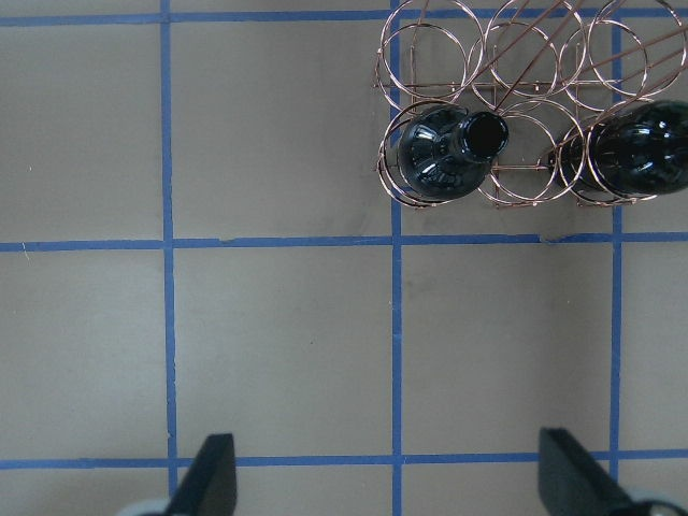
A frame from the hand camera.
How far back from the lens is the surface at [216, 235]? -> 21.0 inches.
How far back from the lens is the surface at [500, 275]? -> 21.1 inches.
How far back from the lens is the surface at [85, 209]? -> 21.0 inches.
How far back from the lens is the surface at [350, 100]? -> 20.9 inches.
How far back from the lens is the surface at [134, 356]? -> 21.2 inches.
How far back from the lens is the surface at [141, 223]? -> 21.0 inches.
